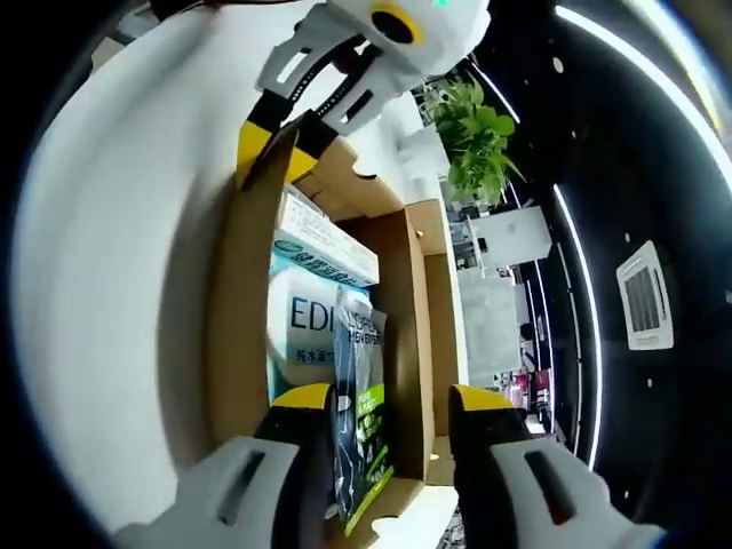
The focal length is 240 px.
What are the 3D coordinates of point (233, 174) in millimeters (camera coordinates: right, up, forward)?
(-132, 92, 167)

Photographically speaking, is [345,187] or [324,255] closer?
[324,255]

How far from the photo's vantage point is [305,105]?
26.9cm

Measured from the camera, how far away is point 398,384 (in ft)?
0.690

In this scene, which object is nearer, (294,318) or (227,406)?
(227,406)

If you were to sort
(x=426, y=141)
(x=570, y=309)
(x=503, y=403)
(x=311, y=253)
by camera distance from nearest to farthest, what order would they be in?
(x=503, y=403)
(x=311, y=253)
(x=426, y=141)
(x=570, y=309)

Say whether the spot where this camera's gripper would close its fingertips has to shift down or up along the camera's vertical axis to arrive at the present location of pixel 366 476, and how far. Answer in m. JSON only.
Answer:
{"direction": "down", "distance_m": 0.090}

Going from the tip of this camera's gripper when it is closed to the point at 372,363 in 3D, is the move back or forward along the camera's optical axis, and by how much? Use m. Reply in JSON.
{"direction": "forward", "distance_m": 0.057}

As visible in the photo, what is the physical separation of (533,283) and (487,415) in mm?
5757

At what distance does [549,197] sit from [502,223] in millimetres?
1443

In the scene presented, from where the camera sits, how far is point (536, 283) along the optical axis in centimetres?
470.0

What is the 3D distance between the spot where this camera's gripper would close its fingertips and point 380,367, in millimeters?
76

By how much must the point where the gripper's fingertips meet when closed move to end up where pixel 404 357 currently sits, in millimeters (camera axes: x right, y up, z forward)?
(8, -17, 89)

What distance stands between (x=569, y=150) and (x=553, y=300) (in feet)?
10.649

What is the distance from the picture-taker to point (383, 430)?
0.182 metres

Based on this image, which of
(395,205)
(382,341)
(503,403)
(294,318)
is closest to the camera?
(503,403)

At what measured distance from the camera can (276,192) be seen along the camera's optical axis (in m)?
0.108

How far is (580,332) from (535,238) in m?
2.428

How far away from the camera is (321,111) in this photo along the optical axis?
4.67 inches

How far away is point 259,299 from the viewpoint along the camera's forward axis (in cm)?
9.3

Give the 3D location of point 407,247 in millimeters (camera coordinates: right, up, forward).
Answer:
(25, 33, 245)

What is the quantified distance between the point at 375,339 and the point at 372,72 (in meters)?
0.198

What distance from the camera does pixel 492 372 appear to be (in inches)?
38.17

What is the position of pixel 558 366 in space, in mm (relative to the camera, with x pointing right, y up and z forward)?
(3909, -1947, 4088)

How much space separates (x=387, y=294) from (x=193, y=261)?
178 mm

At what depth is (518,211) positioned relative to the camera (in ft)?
16.556

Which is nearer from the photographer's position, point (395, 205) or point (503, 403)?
point (503, 403)
